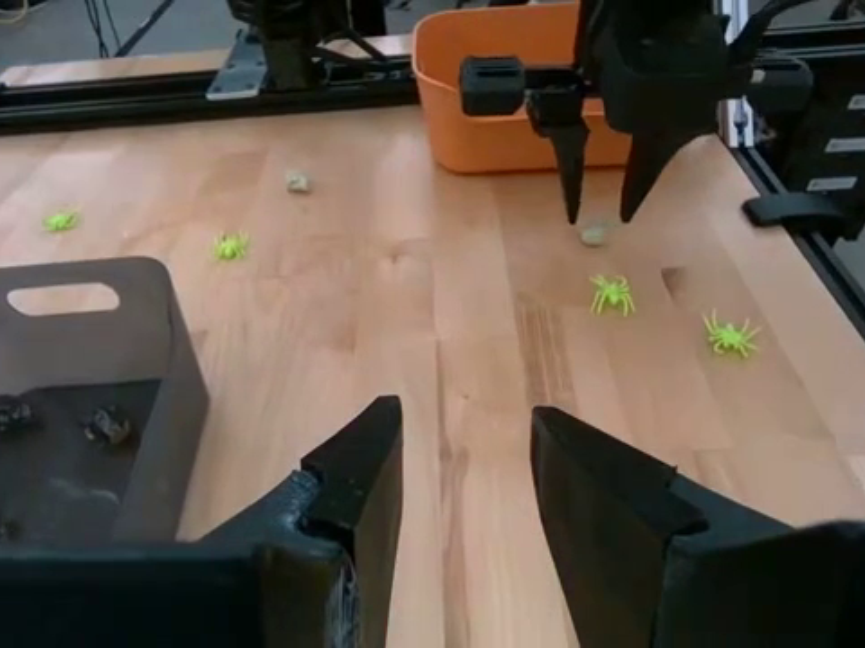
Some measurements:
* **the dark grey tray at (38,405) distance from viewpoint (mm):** 322
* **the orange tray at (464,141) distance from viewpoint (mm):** 434
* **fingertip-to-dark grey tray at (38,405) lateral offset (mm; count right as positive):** -215
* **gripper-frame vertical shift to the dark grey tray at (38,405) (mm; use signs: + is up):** -95
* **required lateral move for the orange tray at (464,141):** right
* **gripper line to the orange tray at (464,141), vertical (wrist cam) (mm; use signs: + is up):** 39
